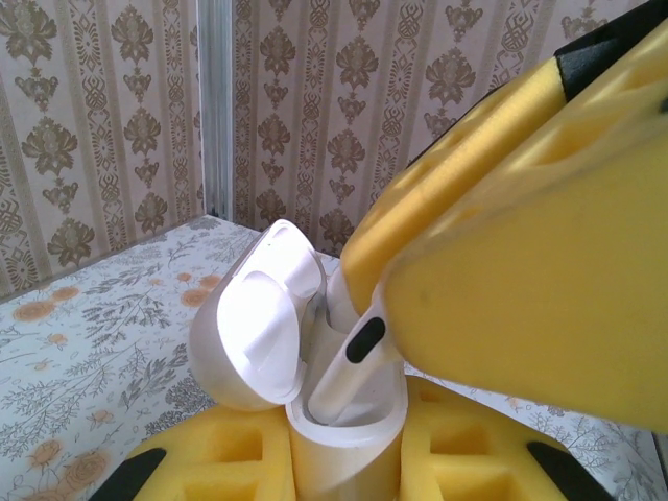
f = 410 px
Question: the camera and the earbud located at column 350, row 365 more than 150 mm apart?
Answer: No

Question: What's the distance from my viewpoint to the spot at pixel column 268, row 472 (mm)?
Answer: 64 mm

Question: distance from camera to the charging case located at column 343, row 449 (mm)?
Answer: 67 mm

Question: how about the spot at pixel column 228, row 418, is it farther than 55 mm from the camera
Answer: Yes

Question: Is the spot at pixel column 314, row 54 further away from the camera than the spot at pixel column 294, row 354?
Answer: Yes

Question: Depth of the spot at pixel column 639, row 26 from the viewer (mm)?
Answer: 80 mm

